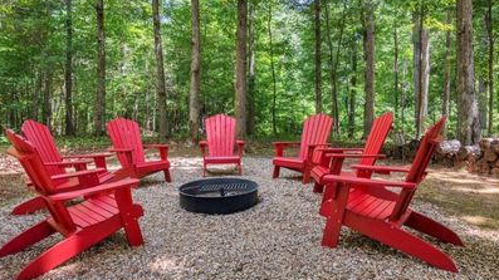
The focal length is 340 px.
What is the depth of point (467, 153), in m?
5.285
